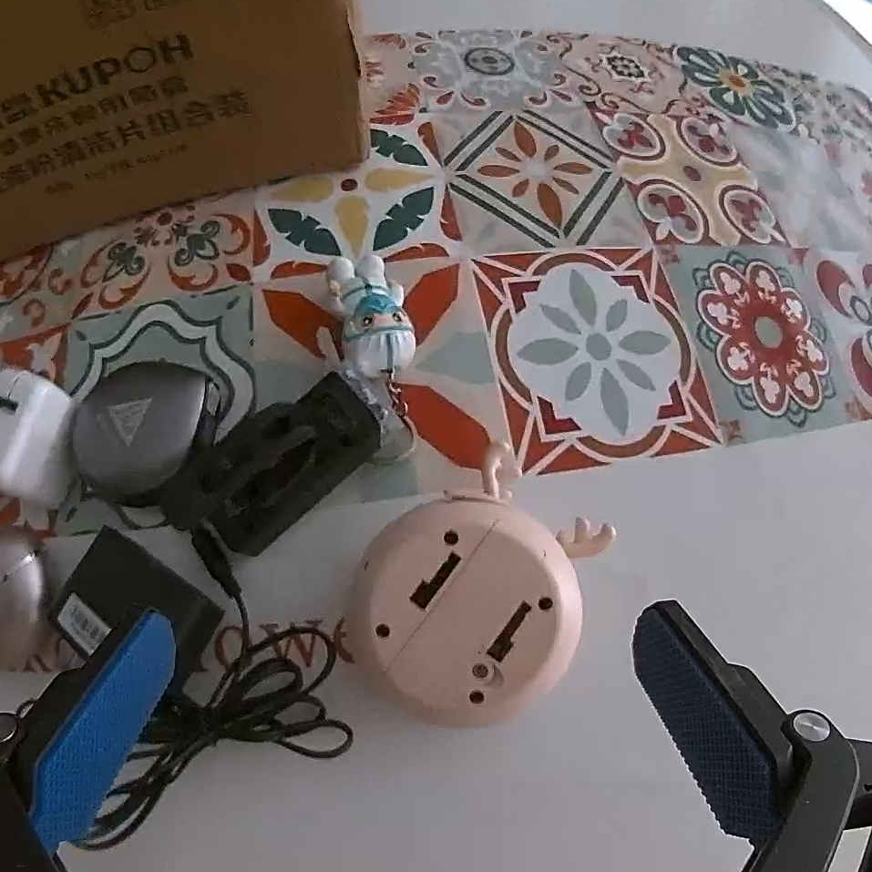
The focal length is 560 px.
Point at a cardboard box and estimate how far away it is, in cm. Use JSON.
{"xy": [153, 39], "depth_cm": 15.1}
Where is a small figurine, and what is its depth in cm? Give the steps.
Position in the image: (381, 340)
Opposite edges: (344, 321), (403, 309)
Apparent size = √((403 - 344)² + (321 - 309)²) = 60 px
Actual size ≈ 2.2 cm
Distance from the camera = focal length × actual size / apparent size = 560 × 2.2 / 60 = 20.5 cm
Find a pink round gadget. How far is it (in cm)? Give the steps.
Position in the image: (466, 599)
Opposite edges: (393, 701), (536, 521)
Apparent size = √((536 - 393)² + (701 - 521)²) = 230 px
Actual size ≈ 6.8 cm
Distance from the camera = focal length × actual size / apparent size = 560 × 6.8 / 230 = 16.6 cm
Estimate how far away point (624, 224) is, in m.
0.238
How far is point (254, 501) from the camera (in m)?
0.170
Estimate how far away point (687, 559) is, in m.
0.192
